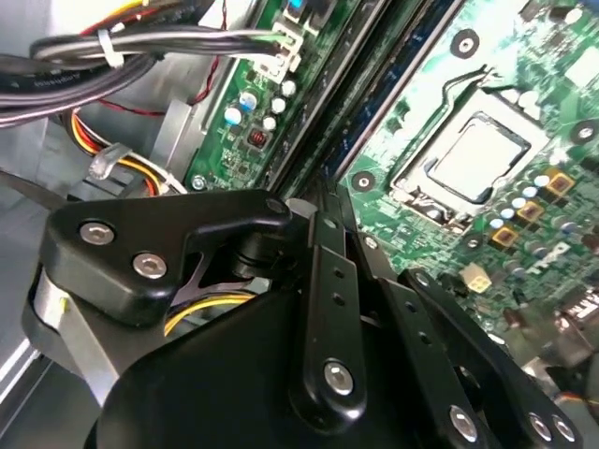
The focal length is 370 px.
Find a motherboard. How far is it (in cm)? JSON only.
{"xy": [471, 173], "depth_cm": 18.1}
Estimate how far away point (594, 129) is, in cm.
17.3
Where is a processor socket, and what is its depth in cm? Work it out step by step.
Pixel: (488, 139)
Edges: (424, 214), (516, 105)
Size in pixels = sqrt((516 - 424)^2 + (214 - 105)^2) = 143 px
True size: about 6.6 cm
Depth = focal length * true size / size in pixels = 370 * 6.6 / 143 = 17.1 cm
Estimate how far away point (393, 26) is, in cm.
15.0
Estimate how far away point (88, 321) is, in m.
0.069
